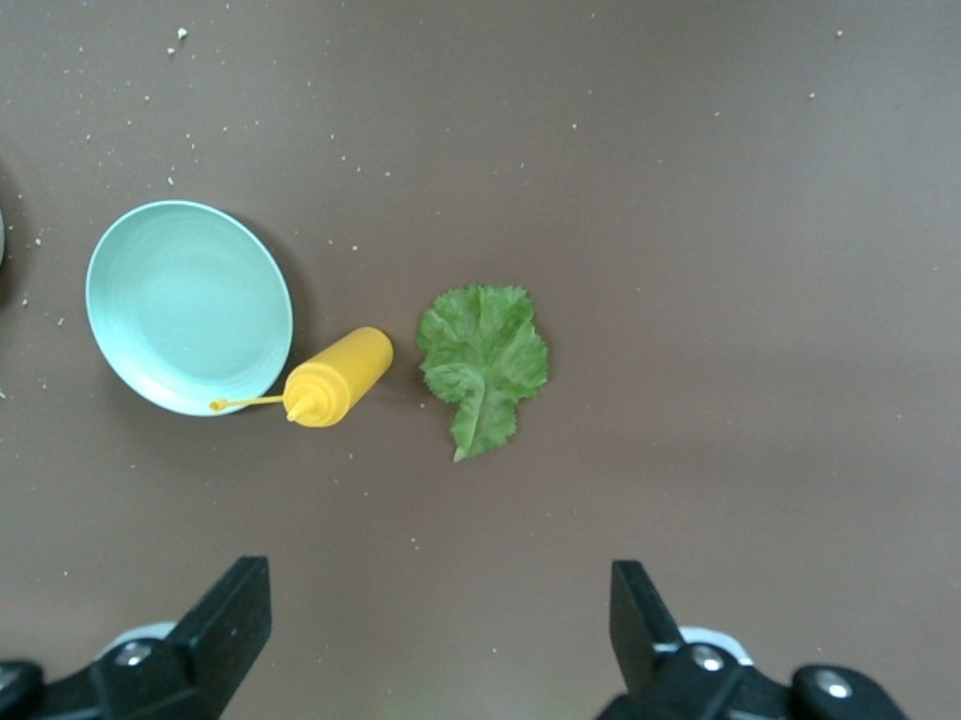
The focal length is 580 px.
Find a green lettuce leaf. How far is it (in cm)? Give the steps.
Pixel: (482, 345)
Edges: (461, 289), (510, 437)
Span in pixels = √((510 - 461)² + (437 - 289)²) = 156 px
True span ≈ 14.5 cm
Distance = focal length × true span / span in pixels = 580 × 14.5 / 156 = 53.9 cm
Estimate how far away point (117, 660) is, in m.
0.103
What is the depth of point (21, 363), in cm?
58.7
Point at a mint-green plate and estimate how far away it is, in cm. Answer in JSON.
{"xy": [188, 299], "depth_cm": 54.5}
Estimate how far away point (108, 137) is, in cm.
51.9
